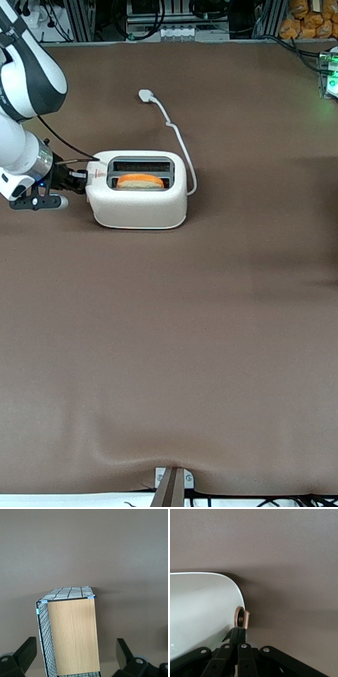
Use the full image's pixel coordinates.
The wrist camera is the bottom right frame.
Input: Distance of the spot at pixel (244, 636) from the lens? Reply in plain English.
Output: Close to 14.2 cm.
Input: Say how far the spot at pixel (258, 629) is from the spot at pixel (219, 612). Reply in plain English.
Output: Straight line: 11.3 cm.
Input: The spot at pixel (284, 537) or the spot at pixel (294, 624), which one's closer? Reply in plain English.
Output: The spot at pixel (284, 537) is in front.
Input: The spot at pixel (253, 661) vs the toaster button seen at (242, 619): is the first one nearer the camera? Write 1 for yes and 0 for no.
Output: 1
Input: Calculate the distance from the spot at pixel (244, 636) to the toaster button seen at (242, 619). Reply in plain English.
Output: 5.7 cm or so.
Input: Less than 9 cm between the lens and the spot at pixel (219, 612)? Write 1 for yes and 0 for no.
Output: 0
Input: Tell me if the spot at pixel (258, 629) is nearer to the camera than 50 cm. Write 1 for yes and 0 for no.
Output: 1
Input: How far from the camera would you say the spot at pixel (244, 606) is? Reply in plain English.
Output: Roughly 22.3 cm from the viewpoint.
